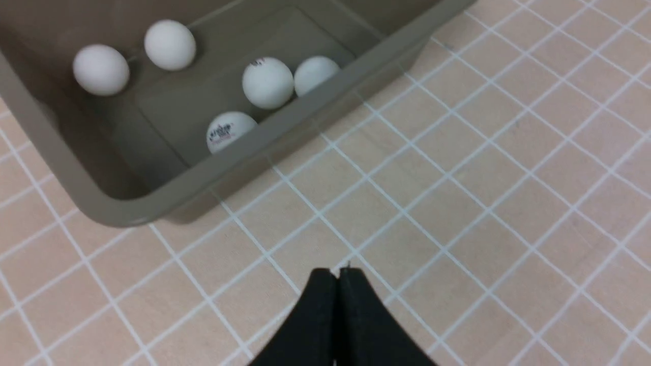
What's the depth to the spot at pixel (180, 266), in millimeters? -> Around 315 millimeters.
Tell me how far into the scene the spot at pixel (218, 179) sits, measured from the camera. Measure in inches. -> Around 9.9 inches.
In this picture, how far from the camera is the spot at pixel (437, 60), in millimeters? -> Around 408 millimeters.
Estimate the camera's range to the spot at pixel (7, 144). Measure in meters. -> Around 0.363 meters.
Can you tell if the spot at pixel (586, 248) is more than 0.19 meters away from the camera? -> Yes.
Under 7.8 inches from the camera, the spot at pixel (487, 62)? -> No.
